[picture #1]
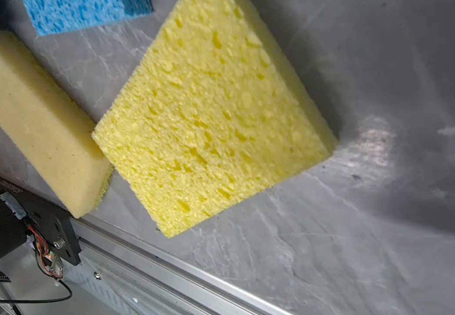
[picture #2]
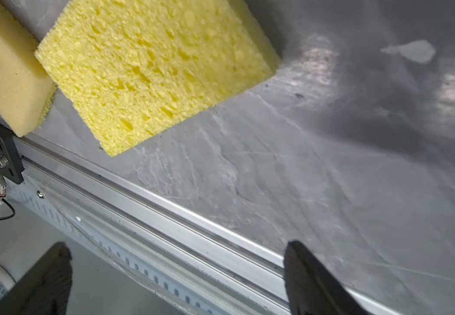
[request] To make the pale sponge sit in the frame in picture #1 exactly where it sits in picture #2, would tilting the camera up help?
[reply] No
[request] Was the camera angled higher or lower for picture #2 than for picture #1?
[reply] Lower
